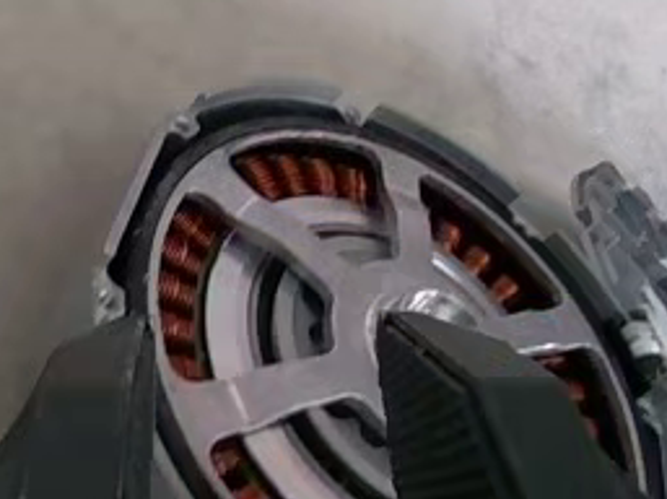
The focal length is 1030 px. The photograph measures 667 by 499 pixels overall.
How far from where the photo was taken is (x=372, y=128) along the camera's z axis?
0.19m

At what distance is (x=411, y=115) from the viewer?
0.704 feet

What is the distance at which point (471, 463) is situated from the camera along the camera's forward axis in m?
0.08

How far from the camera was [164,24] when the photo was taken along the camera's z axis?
0.596 feet

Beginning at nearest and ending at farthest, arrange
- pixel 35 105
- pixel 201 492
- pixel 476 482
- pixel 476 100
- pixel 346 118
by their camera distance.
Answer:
1. pixel 476 482
2. pixel 201 492
3. pixel 35 105
4. pixel 346 118
5. pixel 476 100

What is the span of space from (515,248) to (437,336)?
0.08 meters

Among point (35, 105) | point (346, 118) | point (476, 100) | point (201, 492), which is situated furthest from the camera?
point (476, 100)

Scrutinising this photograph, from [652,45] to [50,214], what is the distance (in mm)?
226

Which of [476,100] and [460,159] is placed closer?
[460,159]

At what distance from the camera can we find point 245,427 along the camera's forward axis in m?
0.12

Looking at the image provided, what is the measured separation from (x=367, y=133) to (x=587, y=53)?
0.417 ft

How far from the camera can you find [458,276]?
6.62 inches

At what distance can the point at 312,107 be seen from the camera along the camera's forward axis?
0.610 ft

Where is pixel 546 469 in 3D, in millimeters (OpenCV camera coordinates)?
(14, 15, 74)

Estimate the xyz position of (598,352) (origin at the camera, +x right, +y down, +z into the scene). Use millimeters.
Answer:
(42, 17, 176)

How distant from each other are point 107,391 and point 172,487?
0.102 feet

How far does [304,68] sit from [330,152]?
3.2 centimetres

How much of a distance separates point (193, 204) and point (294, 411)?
3.7cm

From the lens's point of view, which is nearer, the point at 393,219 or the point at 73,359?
the point at 73,359

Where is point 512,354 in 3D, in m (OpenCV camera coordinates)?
(0.015, 0.009, 0.092)

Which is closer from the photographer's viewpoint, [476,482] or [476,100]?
[476,482]

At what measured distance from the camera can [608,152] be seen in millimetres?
261

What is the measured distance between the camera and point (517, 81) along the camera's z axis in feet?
0.84
